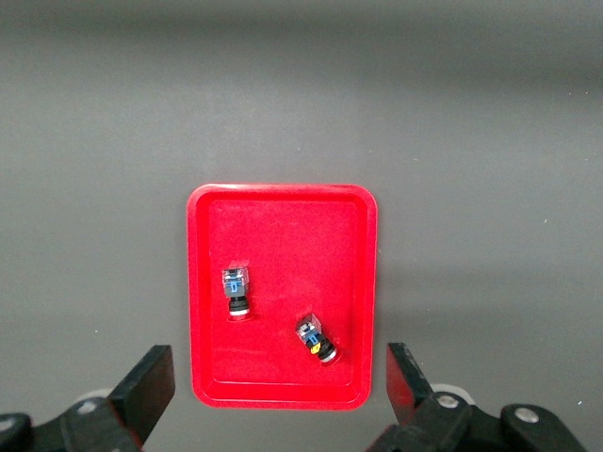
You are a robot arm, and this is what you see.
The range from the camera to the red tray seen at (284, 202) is 53.1 centimetres.
